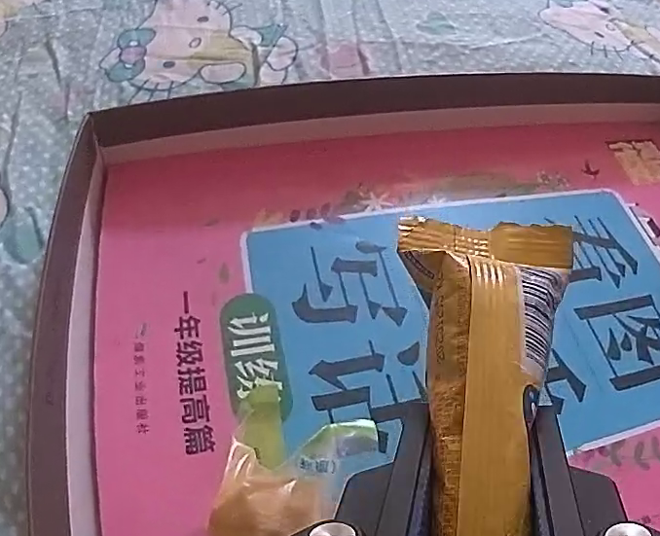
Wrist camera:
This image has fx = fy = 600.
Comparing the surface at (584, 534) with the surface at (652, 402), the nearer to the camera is the surface at (584, 534).
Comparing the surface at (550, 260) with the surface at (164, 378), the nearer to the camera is the surface at (550, 260).
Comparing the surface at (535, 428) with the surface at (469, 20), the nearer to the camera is the surface at (535, 428).
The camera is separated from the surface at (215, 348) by 20.0 cm.
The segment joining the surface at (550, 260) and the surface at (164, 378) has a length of 13.0 cm.
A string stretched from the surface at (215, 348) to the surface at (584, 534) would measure 14.6 cm.
